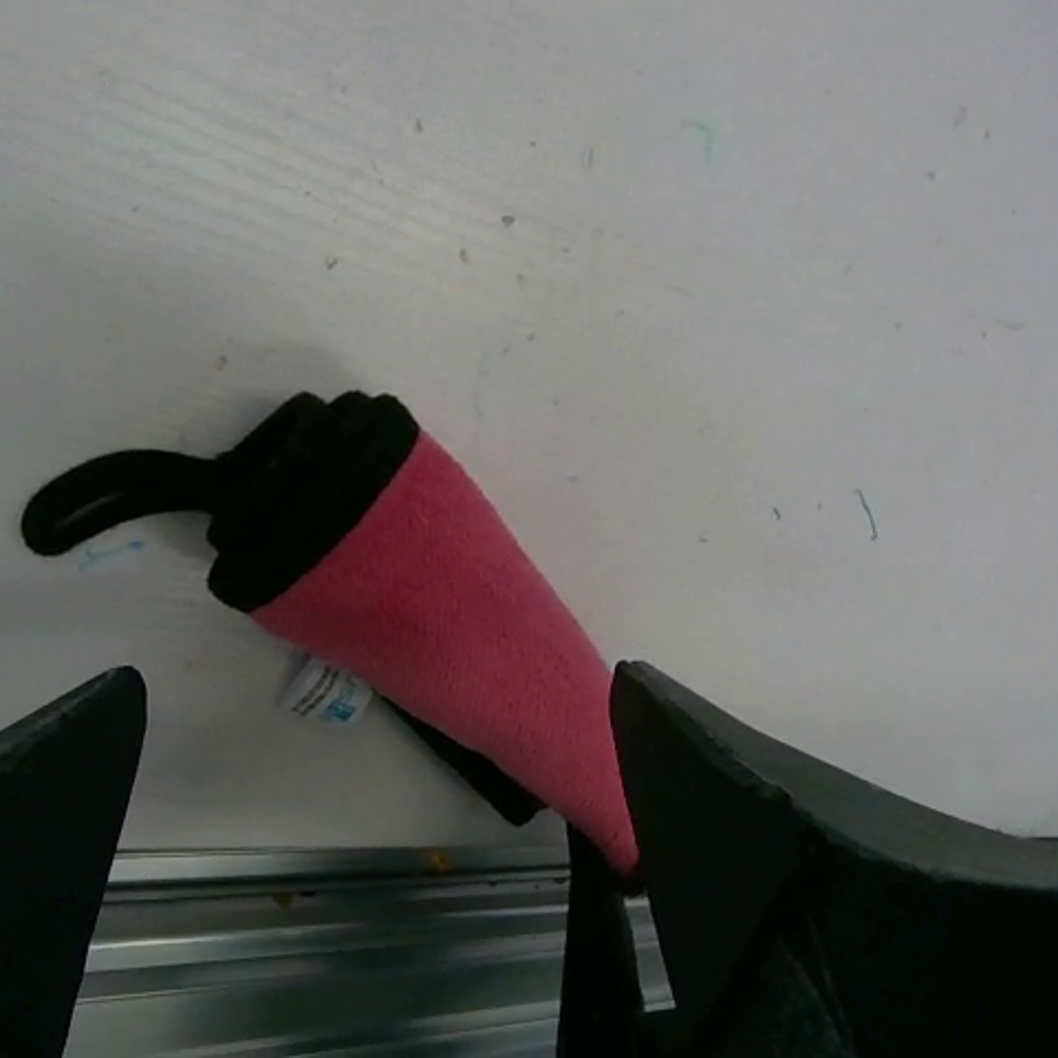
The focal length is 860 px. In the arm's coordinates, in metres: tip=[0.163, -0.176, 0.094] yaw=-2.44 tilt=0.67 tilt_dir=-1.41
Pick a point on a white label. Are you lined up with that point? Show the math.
White label: at (327, 695)
Going straight down, the gripper lands at: (303, 588)
Error right in the image ≈ 0.014 m
Error up in the image ≈ -0.044 m
Image right, in the arm's axes = (cos(yaw), sin(yaw)) = (cos(-2.44), sin(-2.44)) = (-0.764, -0.645)
Image up, in the arm's axes = (-sin(yaw), cos(yaw)) = (0.645, -0.764)
Move = error right × image right + error up × image up = 0.014 × (-0.764, -0.645) + (-0.044) × (0.645, -0.764) = (-0.039, 0.025) m
Target = tip + move = (0.163, -0.176) + (-0.039, 0.025) = (0.124, -0.151) m
Length of the move = √((-0.039)² + 0.025²) = 0.046 m
Lined up (within 0.02 m)? 0.046 ≥ 0.02, so no
